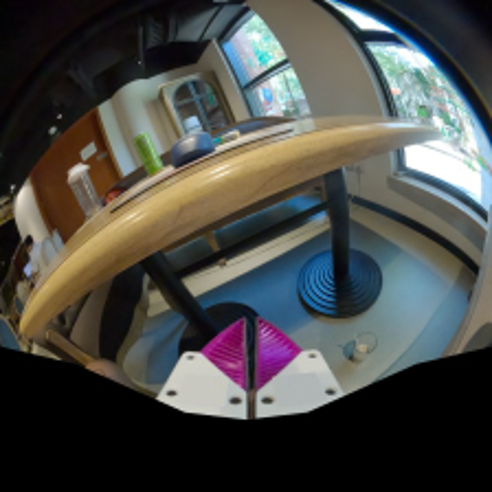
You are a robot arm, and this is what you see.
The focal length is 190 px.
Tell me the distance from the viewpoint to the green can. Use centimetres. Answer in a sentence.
It's about 49.2cm away.
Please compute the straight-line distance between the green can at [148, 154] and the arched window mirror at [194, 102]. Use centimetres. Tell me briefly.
Straight line: 244.4cm.
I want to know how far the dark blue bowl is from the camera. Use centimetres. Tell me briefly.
About 23.0cm.
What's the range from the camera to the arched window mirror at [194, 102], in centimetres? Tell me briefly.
210.3cm from the camera.
